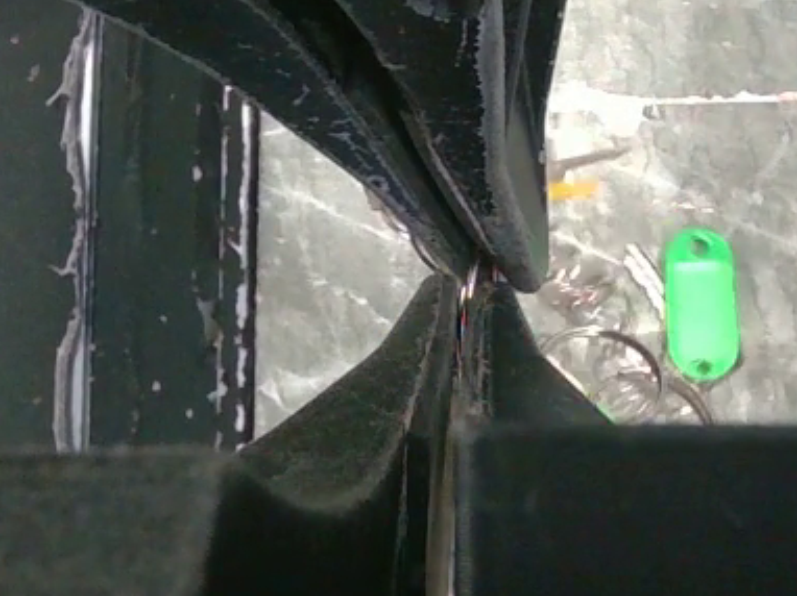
**Question:** Set the gripper width for the green key: how wide is it? Use centimeters. A rough figure will do.
**Answer:** Around 2 centimetres

**Question:** depth of the green key
Use centimeters. A rough figure will do.
**Answer:** Around 30 centimetres

**Question:** How much length does the green key have? Use centimeters. A rough figure will do.
**Answer:** Around 5 centimetres

